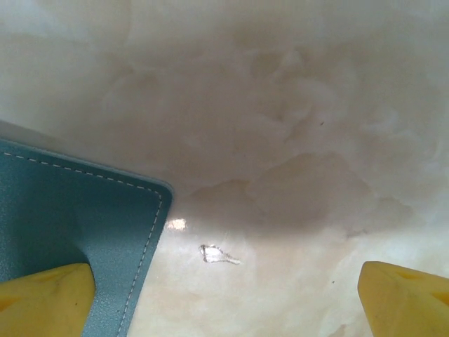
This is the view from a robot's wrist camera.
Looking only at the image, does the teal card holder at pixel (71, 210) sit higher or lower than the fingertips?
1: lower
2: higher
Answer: 2: higher
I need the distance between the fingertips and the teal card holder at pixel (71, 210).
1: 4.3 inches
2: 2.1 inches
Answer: 2: 2.1 inches
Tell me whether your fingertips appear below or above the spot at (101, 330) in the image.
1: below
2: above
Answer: 2: above
